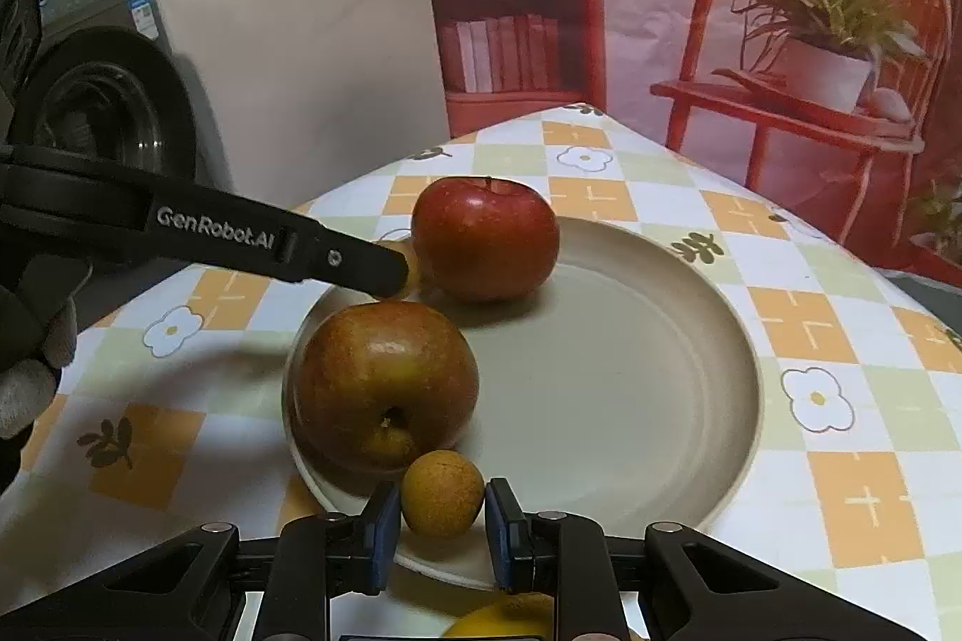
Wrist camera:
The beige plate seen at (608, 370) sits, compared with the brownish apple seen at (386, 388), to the right in the photo.
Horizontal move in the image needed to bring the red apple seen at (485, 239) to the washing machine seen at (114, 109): left.
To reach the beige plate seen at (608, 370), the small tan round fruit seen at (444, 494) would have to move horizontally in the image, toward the right.
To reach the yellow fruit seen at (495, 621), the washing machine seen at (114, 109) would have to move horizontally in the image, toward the right.
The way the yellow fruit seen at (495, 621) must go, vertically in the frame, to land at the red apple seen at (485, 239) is up.
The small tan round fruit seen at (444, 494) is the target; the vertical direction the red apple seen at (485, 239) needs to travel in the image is down.
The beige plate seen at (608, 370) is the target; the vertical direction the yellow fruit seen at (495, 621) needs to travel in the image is up.
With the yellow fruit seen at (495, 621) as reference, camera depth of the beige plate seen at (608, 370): farther.
